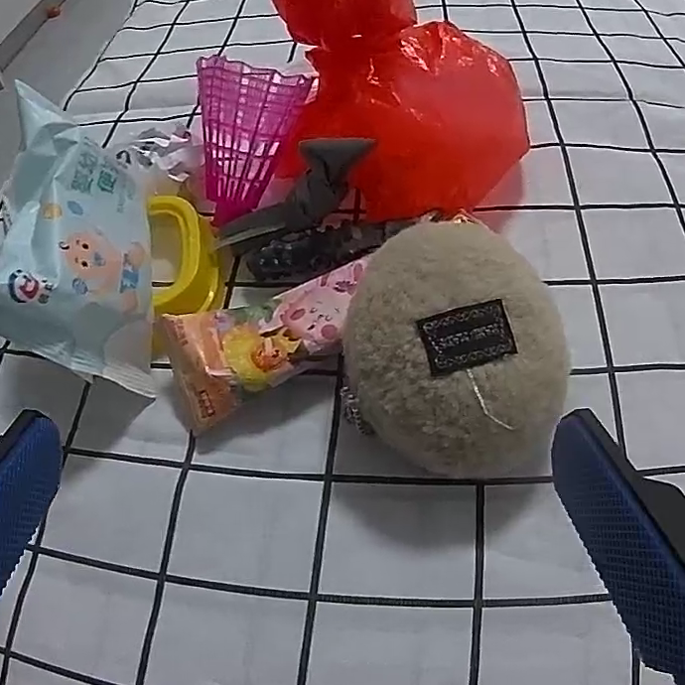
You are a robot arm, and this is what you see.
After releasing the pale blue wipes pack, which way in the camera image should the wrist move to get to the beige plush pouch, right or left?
right
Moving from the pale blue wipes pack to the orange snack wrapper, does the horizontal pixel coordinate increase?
yes
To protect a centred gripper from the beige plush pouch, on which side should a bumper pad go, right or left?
right
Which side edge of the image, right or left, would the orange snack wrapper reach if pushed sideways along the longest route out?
right
